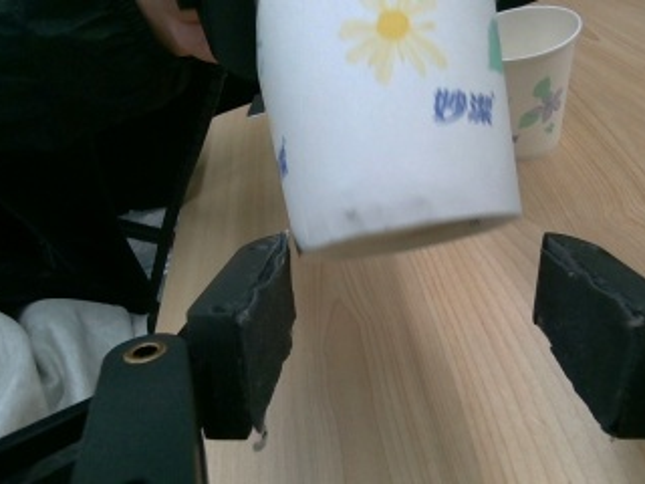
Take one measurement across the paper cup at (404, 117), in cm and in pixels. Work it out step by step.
True size: about 5.2 cm
Edges: (273, 134), (505, 104)
Apparent size = sqrt((505 - 273)^2 + (134 - 104)^2) = 234 px
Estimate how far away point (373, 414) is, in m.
0.212
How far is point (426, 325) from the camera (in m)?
0.239
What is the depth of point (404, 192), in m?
0.085
